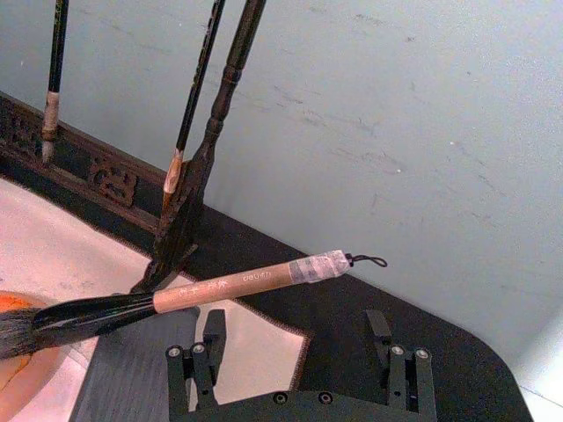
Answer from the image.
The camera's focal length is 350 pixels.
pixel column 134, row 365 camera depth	20.4 centimeters
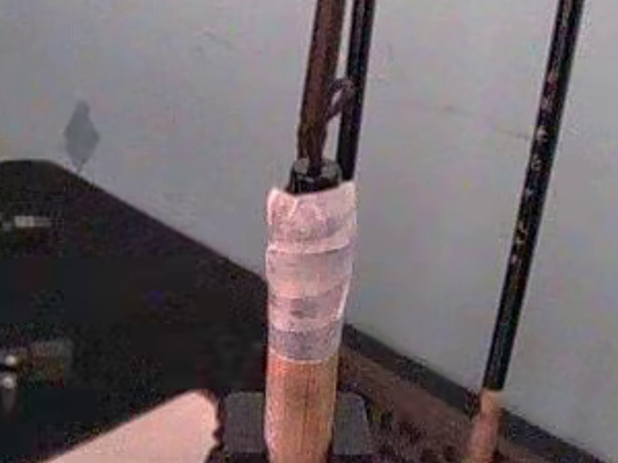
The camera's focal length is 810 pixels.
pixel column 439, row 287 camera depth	55.8 centimeters
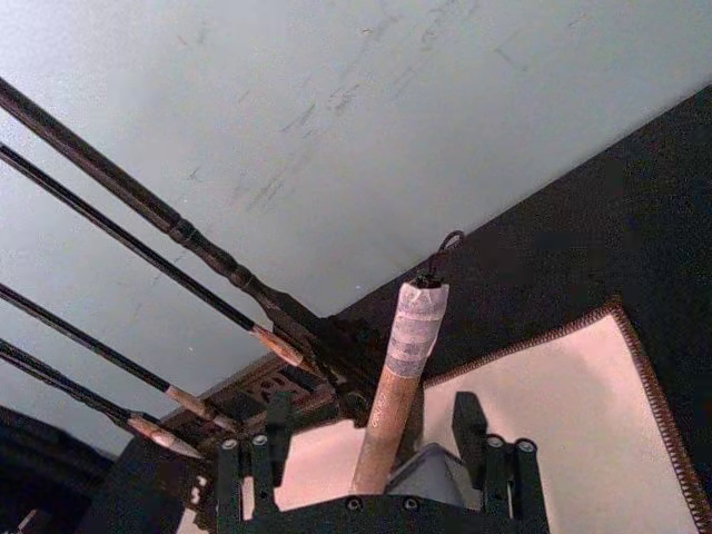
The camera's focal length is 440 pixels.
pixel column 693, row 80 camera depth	30.2 centimeters
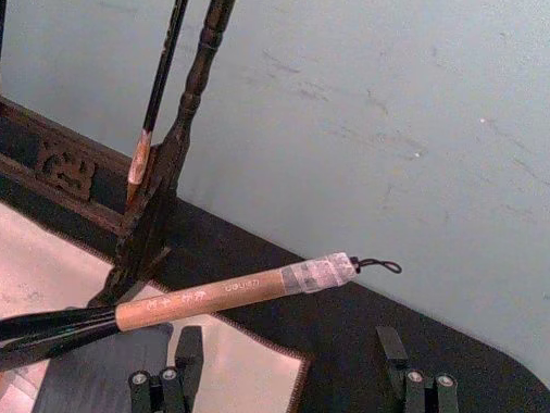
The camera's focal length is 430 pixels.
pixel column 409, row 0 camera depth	36.9 centimeters
